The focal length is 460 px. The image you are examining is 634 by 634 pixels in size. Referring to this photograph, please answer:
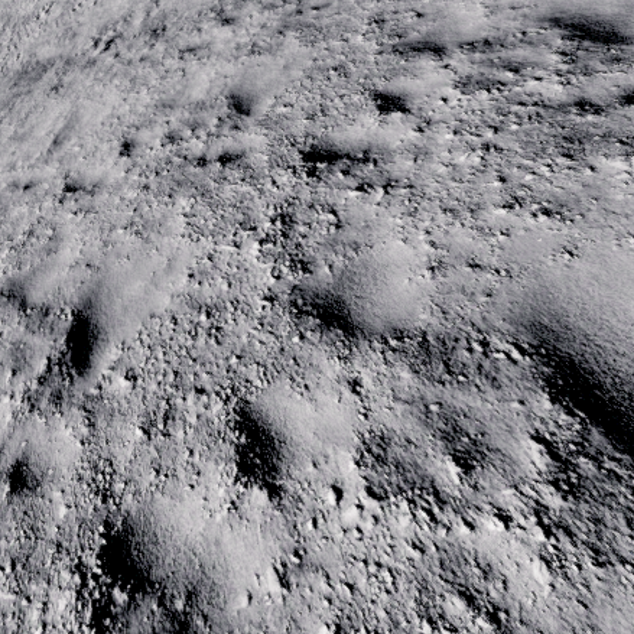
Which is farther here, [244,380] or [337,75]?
[337,75]

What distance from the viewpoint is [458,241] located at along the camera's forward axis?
3625 millimetres

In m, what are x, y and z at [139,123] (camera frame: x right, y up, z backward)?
(-2.98, 3.23, -7.33)

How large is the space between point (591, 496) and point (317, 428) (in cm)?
143

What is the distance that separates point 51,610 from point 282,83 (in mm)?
6428

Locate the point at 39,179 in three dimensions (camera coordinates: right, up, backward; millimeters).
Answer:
(-4731, 2338, -7311)

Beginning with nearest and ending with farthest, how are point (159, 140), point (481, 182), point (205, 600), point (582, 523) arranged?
point (582, 523), point (205, 600), point (481, 182), point (159, 140)

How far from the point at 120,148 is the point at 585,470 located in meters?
7.21

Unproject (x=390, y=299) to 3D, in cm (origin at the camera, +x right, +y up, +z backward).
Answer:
(52, 13, -347)

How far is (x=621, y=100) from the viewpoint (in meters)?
4.09

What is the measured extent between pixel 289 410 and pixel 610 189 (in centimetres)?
274

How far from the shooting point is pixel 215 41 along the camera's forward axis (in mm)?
8531

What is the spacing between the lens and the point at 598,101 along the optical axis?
417cm

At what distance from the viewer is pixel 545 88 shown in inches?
178

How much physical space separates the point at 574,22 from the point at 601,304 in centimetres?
375

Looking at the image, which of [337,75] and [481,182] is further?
[337,75]

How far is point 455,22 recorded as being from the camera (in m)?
5.92

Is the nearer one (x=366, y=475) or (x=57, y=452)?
(x=366, y=475)

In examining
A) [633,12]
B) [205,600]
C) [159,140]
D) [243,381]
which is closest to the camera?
[205,600]

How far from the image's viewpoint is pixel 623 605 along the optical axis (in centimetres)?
209

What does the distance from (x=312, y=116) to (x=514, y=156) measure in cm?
255

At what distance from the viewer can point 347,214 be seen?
4.24m

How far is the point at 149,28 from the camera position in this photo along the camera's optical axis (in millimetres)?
10754
